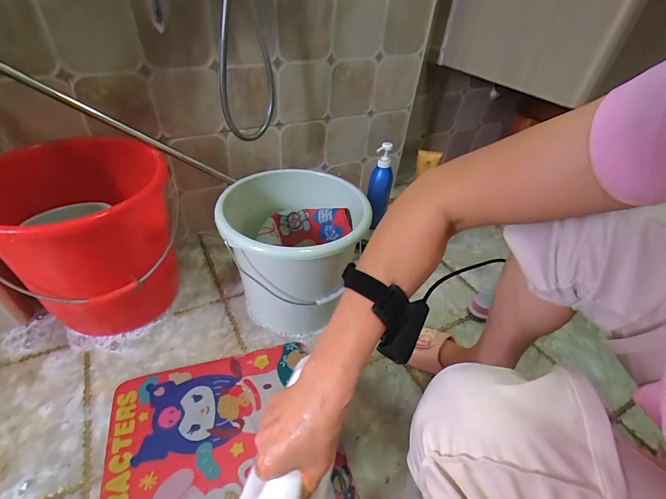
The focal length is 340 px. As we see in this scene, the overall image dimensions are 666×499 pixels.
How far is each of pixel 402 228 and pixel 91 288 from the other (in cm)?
57.9

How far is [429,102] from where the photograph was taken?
1.242 m

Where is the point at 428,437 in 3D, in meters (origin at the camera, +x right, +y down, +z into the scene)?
(0.078, 0.156, 0.277)

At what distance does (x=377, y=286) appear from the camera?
33.1 cm

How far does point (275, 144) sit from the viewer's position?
3.234 ft

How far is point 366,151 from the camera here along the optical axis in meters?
1.144

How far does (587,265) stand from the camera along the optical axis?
1.157 feet

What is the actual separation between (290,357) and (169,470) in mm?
294

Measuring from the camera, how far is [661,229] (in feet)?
1.043

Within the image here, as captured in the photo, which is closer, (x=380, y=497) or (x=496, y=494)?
(x=496, y=494)

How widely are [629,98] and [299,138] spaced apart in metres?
0.873

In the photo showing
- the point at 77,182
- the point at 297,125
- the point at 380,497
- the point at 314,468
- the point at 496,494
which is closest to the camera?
the point at 496,494

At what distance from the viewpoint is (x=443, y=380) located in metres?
0.308

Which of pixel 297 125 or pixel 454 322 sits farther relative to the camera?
pixel 297 125

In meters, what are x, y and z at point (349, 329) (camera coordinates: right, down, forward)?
(0.015, 0.079, 0.327)

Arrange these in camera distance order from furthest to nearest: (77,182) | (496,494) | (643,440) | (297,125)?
(297,125) → (77,182) → (643,440) → (496,494)

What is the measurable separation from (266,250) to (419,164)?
753 mm

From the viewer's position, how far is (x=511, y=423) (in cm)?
25.7

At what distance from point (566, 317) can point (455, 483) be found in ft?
0.988

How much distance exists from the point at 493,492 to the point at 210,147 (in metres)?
0.923

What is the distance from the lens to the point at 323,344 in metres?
0.330

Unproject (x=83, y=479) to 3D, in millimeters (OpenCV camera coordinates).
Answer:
(-403, 372, 506)

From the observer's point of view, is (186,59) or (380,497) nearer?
(380,497)
